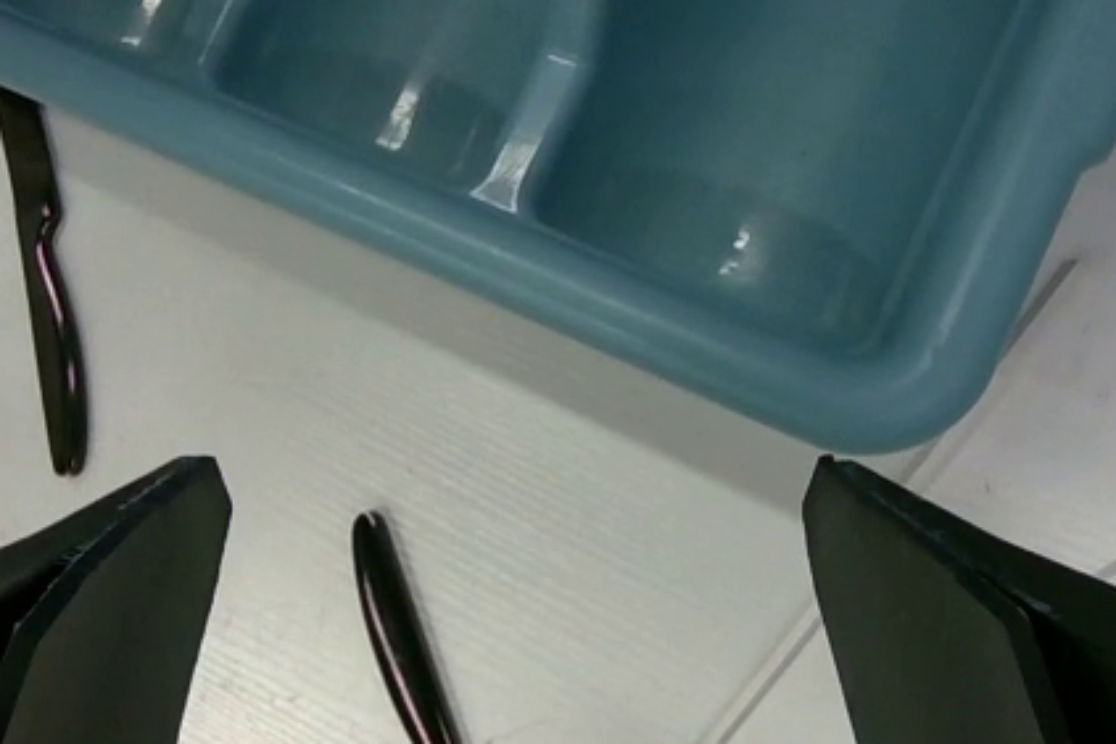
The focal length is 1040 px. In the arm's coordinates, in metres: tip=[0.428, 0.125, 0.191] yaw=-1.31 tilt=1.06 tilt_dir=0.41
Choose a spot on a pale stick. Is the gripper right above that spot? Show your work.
Pale stick: at (750, 695)
Where the gripper would land: (674, 510)
Error right in the picture ≈ 0.022 m
Error up in the picture ≈ -0.054 m
Picture right, in the arm's axes = (cos(yaw), sin(yaw)) = (cos(-1.31), sin(-1.31)) = (0.258, -0.966)
Picture up, in the arm's axes = (-sin(yaw), cos(yaw)) = (0.966, 0.258)
Move = error right × picture right + error up × picture up = 0.022 × (0.258, -0.966) + (-0.054) × (0.966, 0.258) = (-0.046, -0.035) m
New position = tip + move = (0.428, 0.125) + (-0.046, -0.035) = (0.382, 0.090) m
Length of the move = √((-0.046)² + (-0.035)²) = 0.058 m
Lined up (within 0.02 m)? 0.058 ≥ 0.02, so no
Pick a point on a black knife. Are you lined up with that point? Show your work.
Black knife: at (426, 724)
Where the gripper would land: (674, 510)
Error right in the picture ≈ -0.081 m
Error up in the picture ≈ -0.066 m
Picture right, in the arm's axes = (cos(yaw), sin(yaw)) = (cos(-1.31), sin(-1.31)) = (0.258, -0.966)
Picture up, in the arm's axes = (-sin(yaw), cos(yaw)) = (0.966, 0.258)
Move = error right × picture right + error up × picture up = -0.081 × (0.258, -0.966) + (-0.066) × (0.966, 0.258) = (-0.085, 0.061) m
New position = tip + move = (0.428, 0.125) + (-0.085, 0.061) = (0.343, 0.186) m
Length of the move = √((-0.085)² + 0.061²) = 0.105 m
Lined up (within 0.02 m)? 0.105 ≥ 0.02, so no
